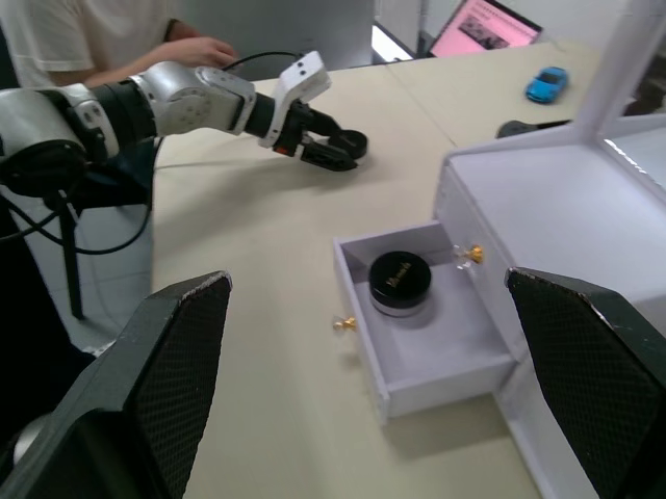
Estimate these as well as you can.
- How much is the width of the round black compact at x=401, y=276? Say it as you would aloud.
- forty-eight millimetres
